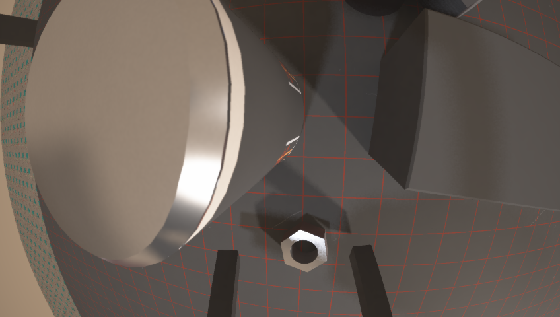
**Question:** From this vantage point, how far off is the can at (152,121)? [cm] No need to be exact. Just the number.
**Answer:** 3

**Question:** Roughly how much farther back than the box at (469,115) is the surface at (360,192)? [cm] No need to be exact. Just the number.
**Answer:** 8

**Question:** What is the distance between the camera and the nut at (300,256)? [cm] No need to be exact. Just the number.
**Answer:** 14

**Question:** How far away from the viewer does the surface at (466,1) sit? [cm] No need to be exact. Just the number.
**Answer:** 8

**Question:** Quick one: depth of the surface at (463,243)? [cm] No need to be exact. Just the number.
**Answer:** 13

